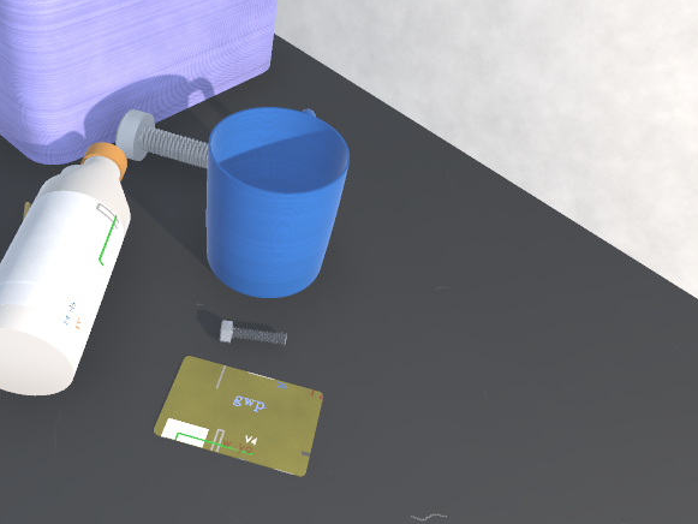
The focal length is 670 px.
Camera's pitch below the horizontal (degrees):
45
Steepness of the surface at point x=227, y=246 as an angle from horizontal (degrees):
88
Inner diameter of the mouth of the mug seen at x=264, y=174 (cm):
8.4
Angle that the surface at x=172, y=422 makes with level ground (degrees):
0
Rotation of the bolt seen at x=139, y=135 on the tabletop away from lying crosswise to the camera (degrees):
13
